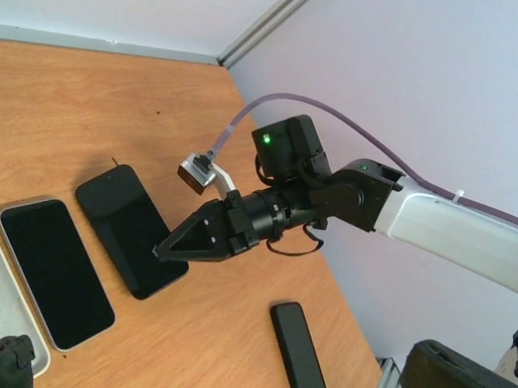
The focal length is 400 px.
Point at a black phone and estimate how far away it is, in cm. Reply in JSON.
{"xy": [115, 202], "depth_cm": 46.3}
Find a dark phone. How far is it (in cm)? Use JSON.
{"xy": [303, 370], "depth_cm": 58.1}
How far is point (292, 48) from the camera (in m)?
0.768
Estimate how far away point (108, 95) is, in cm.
53.9
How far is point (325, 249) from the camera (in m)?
0.829
